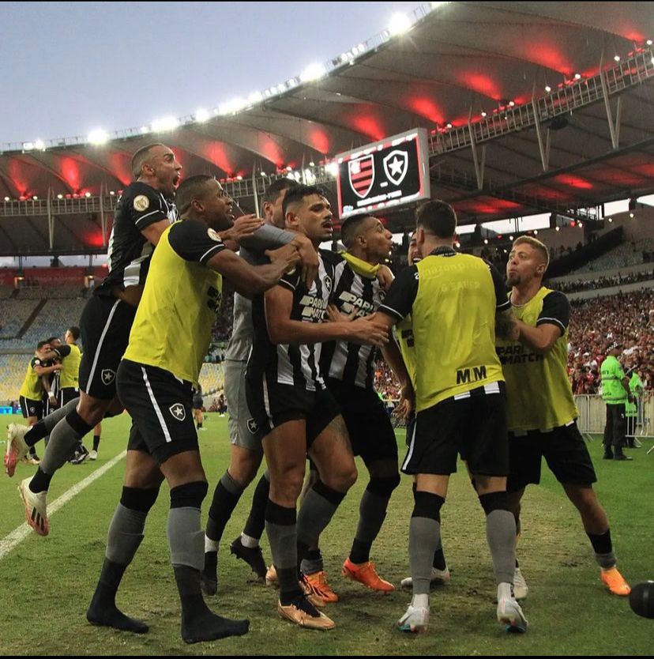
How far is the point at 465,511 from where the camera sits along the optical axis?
6.95 meters

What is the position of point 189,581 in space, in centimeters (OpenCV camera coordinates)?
(-62, 113, 335)

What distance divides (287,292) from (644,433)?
44.7ft

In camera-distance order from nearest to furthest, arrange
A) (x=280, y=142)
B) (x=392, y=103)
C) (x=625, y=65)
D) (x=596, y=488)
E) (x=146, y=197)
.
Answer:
(x=146, y=197)
(x=596, y=488)
(x=625, y=65)
(x=392, y=103)
(x=280, y=142)

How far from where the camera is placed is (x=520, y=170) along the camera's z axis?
43.8 metres

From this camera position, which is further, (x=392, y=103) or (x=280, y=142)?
(x=280, y=142)

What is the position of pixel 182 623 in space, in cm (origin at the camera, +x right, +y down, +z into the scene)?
(-65, 133, 338)

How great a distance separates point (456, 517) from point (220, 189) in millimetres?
4040

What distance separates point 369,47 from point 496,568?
110 ft

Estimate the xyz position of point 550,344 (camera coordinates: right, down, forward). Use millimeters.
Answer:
(1231, 85, 4129)

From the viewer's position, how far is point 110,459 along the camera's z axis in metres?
12.3

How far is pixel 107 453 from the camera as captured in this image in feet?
44.4

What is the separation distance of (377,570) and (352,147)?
40.5 metres

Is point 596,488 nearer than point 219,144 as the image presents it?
Yes

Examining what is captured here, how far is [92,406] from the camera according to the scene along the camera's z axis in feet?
14.4

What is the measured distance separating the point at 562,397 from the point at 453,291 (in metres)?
1.12

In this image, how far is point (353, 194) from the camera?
33.4m

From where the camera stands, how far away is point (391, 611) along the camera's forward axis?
381cm

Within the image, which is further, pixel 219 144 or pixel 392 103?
pixel 219 144

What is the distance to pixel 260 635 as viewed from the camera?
338 centimetres

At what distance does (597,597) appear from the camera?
396 cm

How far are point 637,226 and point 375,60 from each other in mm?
19531

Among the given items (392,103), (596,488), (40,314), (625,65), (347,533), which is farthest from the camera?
(40,314)
